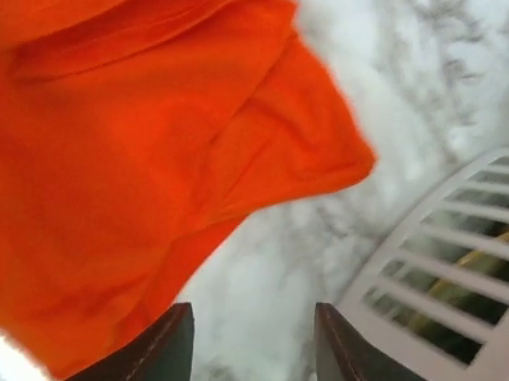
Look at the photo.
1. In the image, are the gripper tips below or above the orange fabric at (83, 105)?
below
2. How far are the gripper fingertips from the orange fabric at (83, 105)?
0.145 meters
